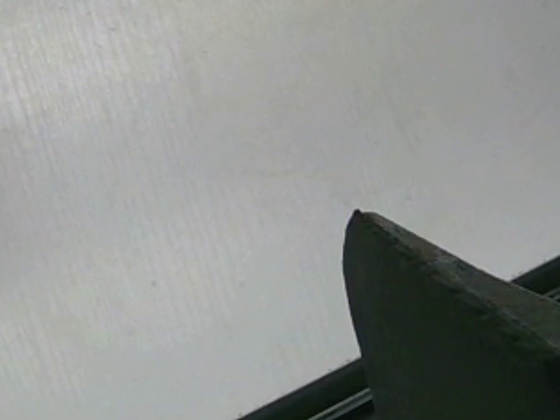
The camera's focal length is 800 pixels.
> depth check: the spot at pixel (358, 229) vs the spot at pixel (128, 408), which is farther
A: the spot at pixel (128, 408)
B: the spot at pixel (358, 229)
A
> Could you tell me how far apart the spot at pixel (15, 327) and the spot at pixel (513, 105) really are?
A: 76 millimetres
B: 187 millimetres
C: 119 millimetres
D: 292 millimetres
D
> At what distance from the camera does the spot at pixel (4, 349) appear?
A: 487 millimetres
B: 698 millimetres
C: 1000 millimetres
D: 339 millimetres
D
> How far away from the viewer does the spot at pixel (15, 327) sit?
A: 341 millimetres
B: 618 millimetres
A
> Find the depth of the spot at pixel (37, 183).
A: 335 millimetres
B: 233 millimetres
C: 162 millimetres
D: 483 millimetres
A
> is the spot at pixel (513, 105) behind the spot at pixel (416, 274) depth-wise
A: Yes
B: No
A
